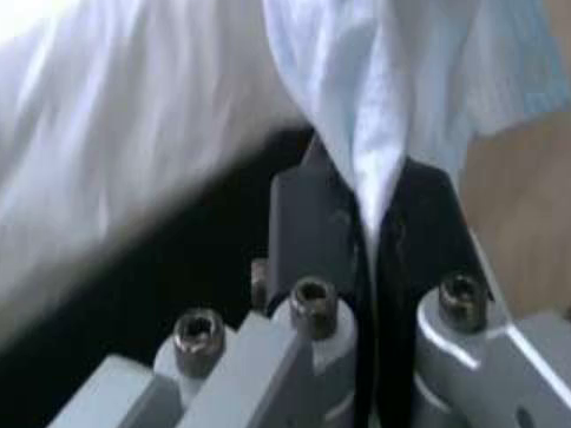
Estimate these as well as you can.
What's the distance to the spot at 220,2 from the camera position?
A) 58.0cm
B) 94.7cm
A) 58.0cm
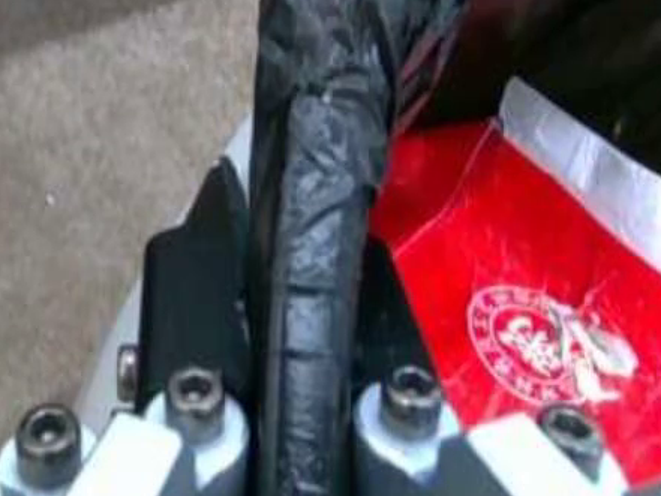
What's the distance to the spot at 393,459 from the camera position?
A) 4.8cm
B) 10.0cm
B) 10.0cm
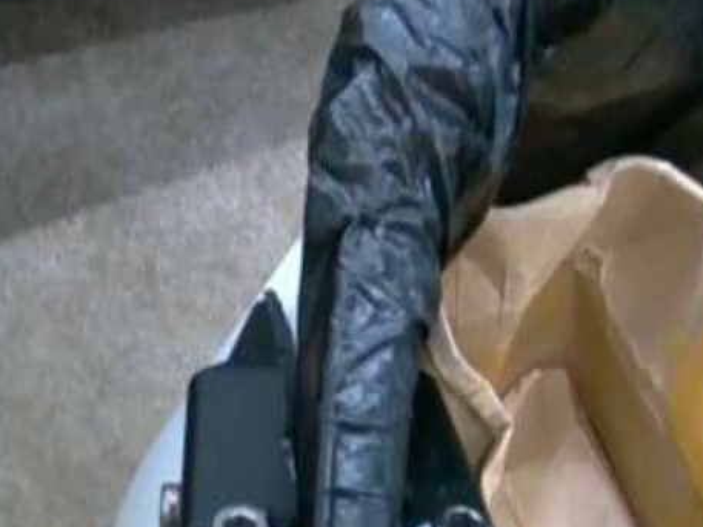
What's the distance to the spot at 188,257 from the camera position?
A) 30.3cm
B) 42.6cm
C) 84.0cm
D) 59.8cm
D) 59.8cm
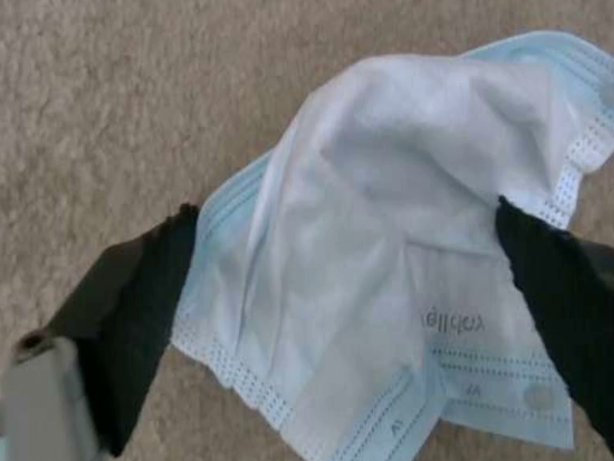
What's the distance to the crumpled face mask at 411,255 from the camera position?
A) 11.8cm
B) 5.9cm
A) 11.8cm
